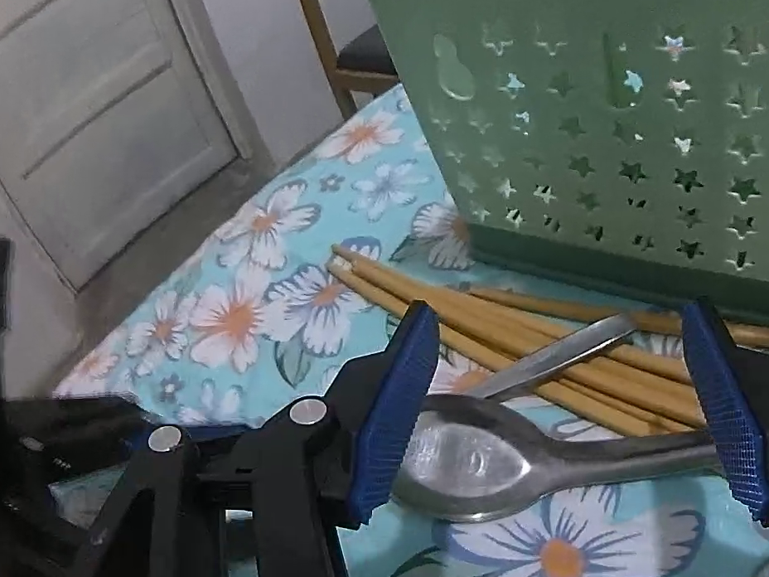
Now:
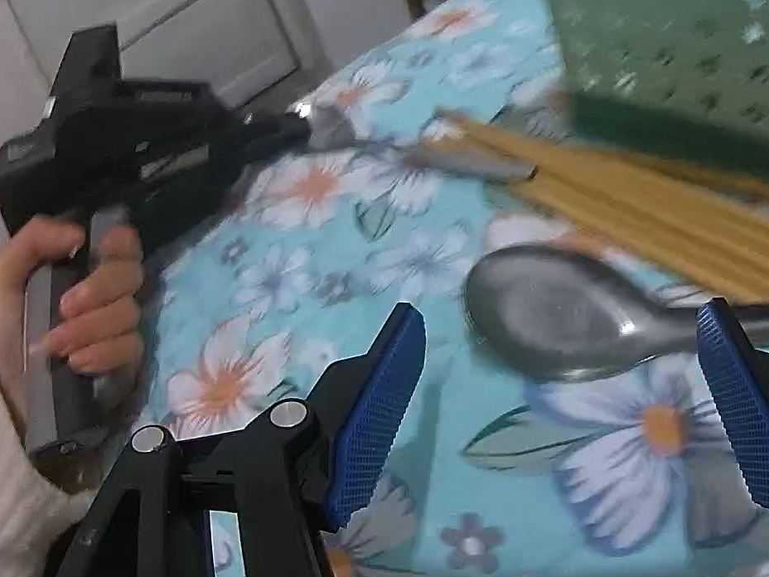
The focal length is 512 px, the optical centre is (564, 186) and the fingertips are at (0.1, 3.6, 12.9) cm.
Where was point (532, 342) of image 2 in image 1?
[438, 487]
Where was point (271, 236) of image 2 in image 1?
[203, 374]
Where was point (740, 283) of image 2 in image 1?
[632, 417]
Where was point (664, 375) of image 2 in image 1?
[560, 512]
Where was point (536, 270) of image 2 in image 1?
[437, 417]
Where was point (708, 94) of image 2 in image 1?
[594, 226]
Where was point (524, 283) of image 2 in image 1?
[426, 430]
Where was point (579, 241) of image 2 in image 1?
[476, 384]
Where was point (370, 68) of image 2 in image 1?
[284, 192]
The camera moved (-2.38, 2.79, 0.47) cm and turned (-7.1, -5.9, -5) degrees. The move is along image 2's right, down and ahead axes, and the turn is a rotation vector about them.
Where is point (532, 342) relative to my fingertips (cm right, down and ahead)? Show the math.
In image 1: (438, 487)
Lens distortion: too large to triangulate
Estimated depth ≈ 15.0 cm
Right of the camera = (x - centre x) · depth / focal length = (532 - 564) · 15.0 / 512 = -0.9 cm
Down from the camera = (y - centre y) · depth / focal length = (342 - 186) · 15.0 / 512 = 4.6 cm
Offset = (right, down, depth) - fingertips = (-0.9, 4.6, 15.0) - (0.1, 3.6, 12.9) = (-1.0, 1.0, 2.1) cm
If I closed now, would that point be between the fingertips? no
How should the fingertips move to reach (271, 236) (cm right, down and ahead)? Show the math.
In image 1: (203, 374)
Lens distortion: too large to triangulate
Estimated depth ≈ 21.6 cm
Right of the camera ≈ -14.1 cm
Down from the camera ≈ 2.4 cm
Offset = (right, down, depth) - fingertips = (-14.1, 2.4, 21.6) - (0.1, 3.6, 12.9) = (-14.2, -1.2, 8.7) cm
If I closed now, would that point be between the fingertips? no
